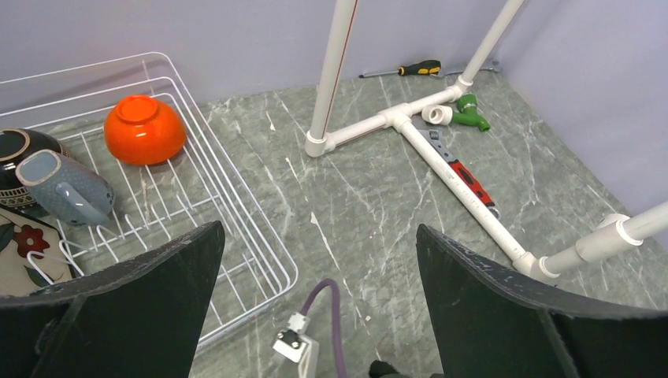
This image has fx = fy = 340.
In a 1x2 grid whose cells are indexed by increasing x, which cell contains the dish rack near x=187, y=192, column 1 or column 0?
column 0
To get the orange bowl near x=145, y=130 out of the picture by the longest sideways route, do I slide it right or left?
right
